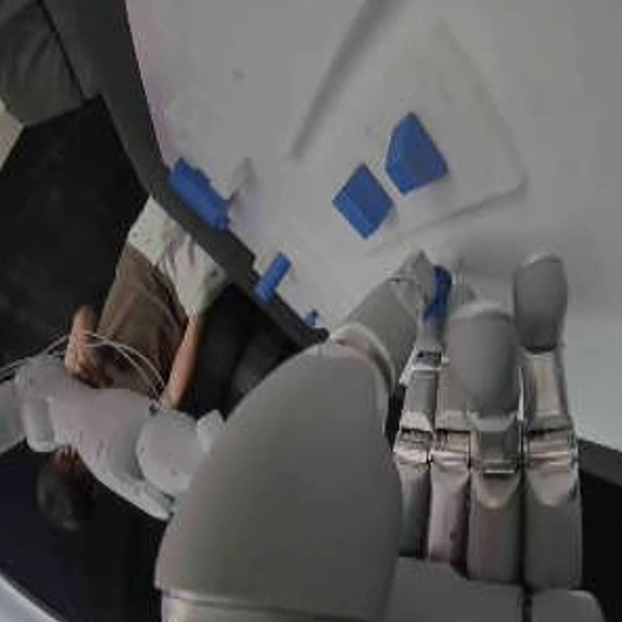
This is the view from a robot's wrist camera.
Assess if the point at [526, 148] is at a larger distance from the camera than the point at [219, 211].
no
What's the front-to-back distance from the point at [354, 131] to the point at [366, 282], relative to the camera?
approximately 10.3 centimeters
Tell me whether the point at [583, 251] is closer to the camera than the point at [459, 230].
yes
What distance is the point at [490, 137] from the camera at?
approximately 7.3 centimeters
Can you measure the point at [490, 137] to the point at [583, 251]?
approximately 5.0 centimeters
